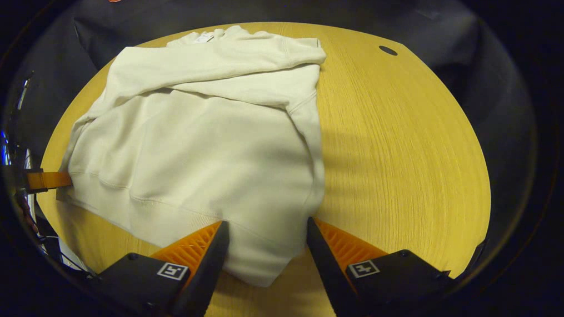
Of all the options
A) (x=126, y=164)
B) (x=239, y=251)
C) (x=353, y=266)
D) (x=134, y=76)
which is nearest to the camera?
(x=353, y=266)

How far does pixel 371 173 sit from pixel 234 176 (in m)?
0.14

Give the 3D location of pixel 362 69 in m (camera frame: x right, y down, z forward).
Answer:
(0.155, -0.184, 0.271)

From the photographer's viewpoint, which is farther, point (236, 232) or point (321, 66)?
point (321, 66)

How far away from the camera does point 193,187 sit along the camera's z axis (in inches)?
5.94

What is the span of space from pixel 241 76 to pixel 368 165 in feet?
0.69

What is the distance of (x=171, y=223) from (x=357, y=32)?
0.69m

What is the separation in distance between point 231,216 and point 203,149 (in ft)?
0.27

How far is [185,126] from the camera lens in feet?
0.59

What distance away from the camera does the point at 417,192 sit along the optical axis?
159 millimetres

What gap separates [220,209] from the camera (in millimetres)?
141

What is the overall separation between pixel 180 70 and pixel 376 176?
345 mm

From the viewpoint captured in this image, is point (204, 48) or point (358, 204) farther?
point (204, 48)

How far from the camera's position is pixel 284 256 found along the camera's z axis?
0.427ft

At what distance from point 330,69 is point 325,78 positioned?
3.5 centimetres

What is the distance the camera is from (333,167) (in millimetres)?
175

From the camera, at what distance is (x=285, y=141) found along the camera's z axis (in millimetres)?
178

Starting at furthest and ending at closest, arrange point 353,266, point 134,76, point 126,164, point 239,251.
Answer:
point 134,76 > point 126,164 > point 239,251 > point 353,266

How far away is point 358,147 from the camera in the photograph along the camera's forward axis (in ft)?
0.61

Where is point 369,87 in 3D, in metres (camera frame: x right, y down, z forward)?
(0.144, -0.127, 0.243)

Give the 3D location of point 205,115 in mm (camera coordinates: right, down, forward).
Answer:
(-87, -55, 186)

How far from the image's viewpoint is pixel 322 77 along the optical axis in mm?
251

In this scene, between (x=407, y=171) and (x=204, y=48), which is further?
(x=204, y=48)
